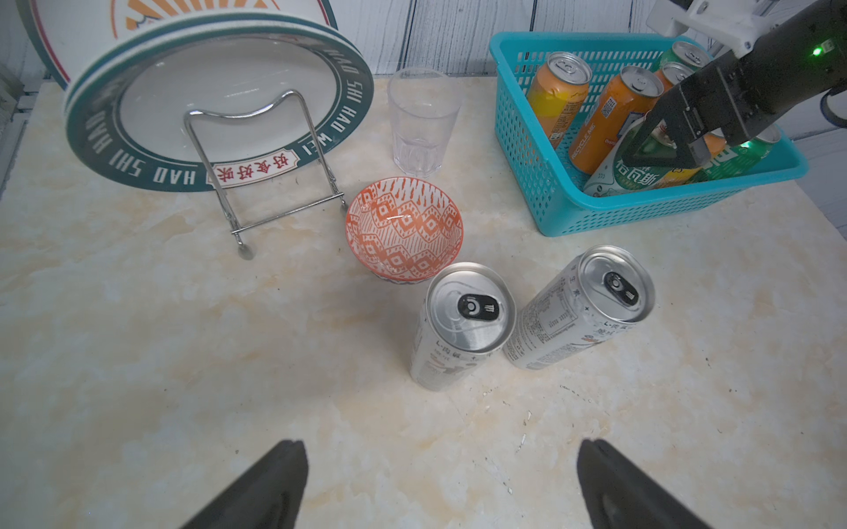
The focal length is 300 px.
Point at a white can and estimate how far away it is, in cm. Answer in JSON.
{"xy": [595, 300], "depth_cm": 18.7}
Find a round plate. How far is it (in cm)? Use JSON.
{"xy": [219, 63], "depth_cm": 17.9}
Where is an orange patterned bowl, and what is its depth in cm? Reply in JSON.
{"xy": [404, 219], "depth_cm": 33.6}
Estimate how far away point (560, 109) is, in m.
0.339
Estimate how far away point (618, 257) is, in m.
0.201
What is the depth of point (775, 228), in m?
0.461
